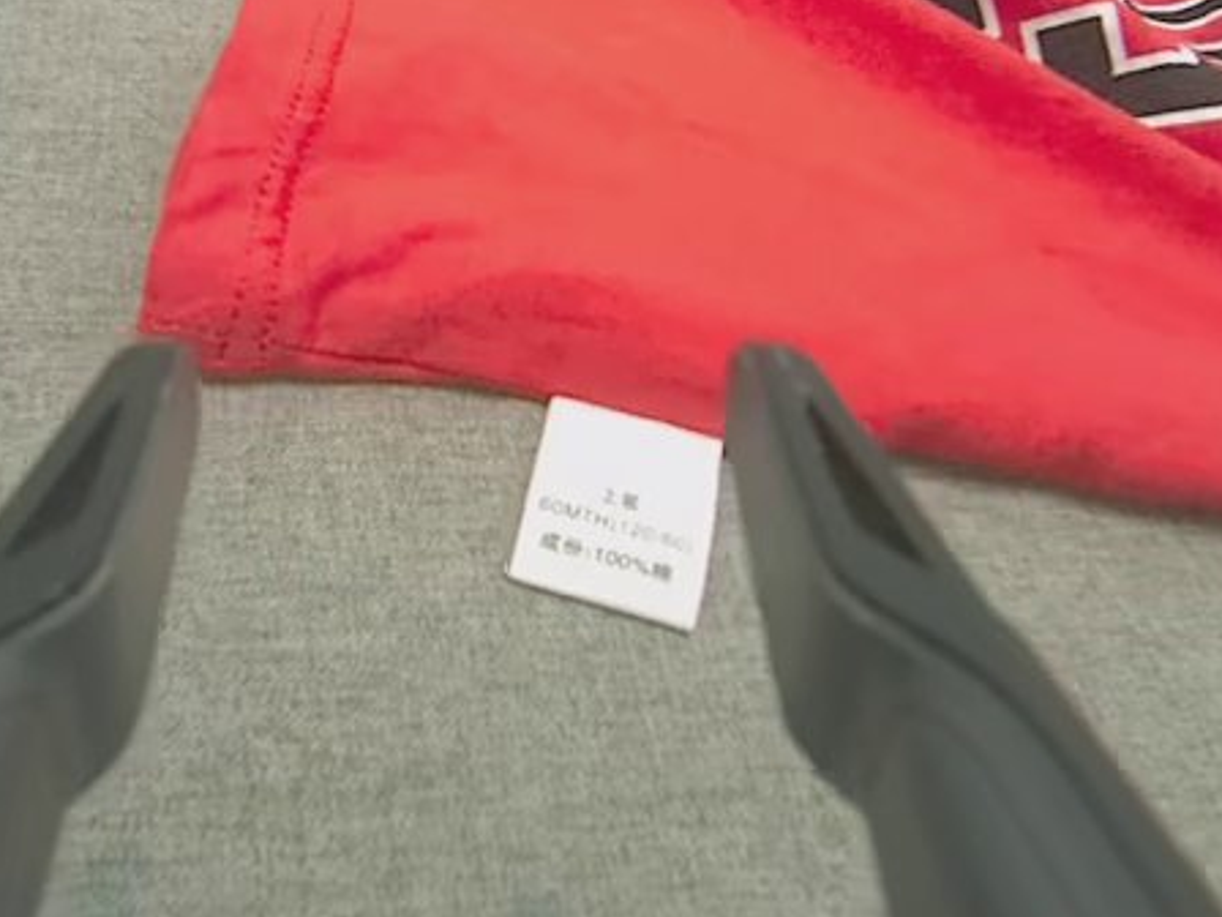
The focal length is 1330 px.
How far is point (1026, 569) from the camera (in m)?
0.194
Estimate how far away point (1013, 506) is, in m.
0.202
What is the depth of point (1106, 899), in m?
0.062
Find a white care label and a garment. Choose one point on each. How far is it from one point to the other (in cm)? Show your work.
White care label: pixel (631, 473), depth ≈ 18.9 cm
Garment: pixel (1215, 195), depth ≈ 24.8 cm
Gap across the image ≈ 12.8 cm
Depth gap = 24.8 − 18.9 = 5.9 cm
Total distance = √(gap across the image² + depth gap²) = √(12.8² + 5.9²) = 14.1 cm
